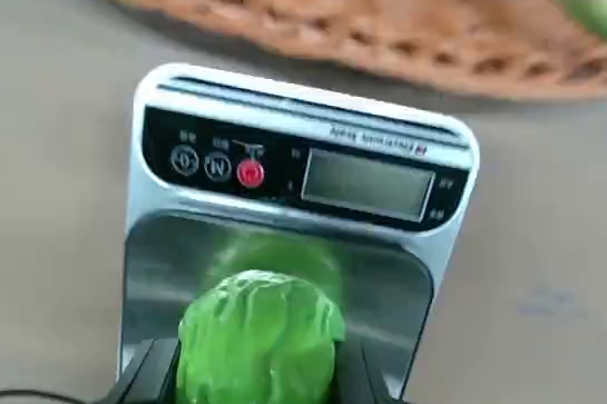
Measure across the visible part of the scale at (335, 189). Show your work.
Real size: about 14.7 cm
Edge pixels: (127, 214), (452, 246)
Apparent size = sqrt((452 - 127)^2 + (246 - 214)^2) = 327 px
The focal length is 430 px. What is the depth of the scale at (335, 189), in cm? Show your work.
Depth = focal length * real size / apparent size = 430 * 14.7 / 327 = 19.3 cm
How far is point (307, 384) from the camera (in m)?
0.117
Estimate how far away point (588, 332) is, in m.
0.226
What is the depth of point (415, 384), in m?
0.241
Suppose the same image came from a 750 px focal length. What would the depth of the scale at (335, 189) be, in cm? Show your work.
Depth = focal length * real size / apparent size = 750 * 14.7 / 327 = 33.7 cm
